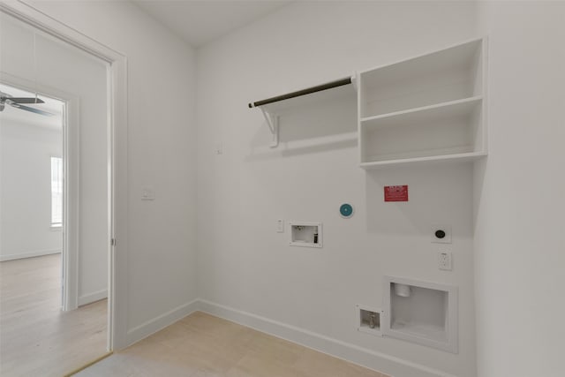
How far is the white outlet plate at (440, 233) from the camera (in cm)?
148.9
